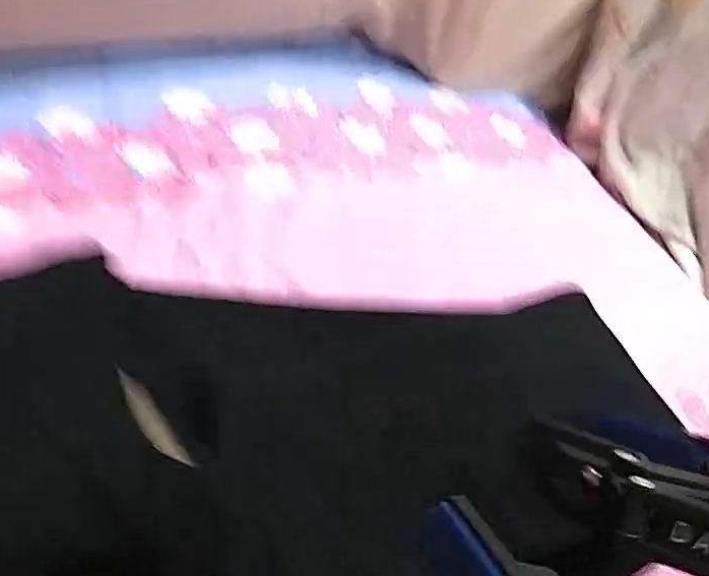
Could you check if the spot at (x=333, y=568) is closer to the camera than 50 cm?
Yes.

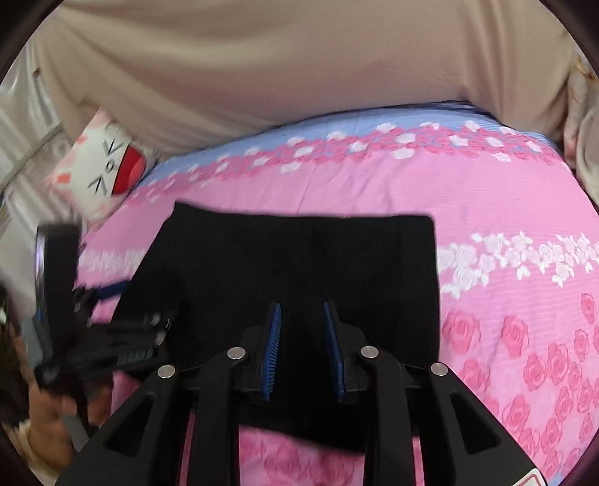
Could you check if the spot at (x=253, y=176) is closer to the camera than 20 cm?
No.

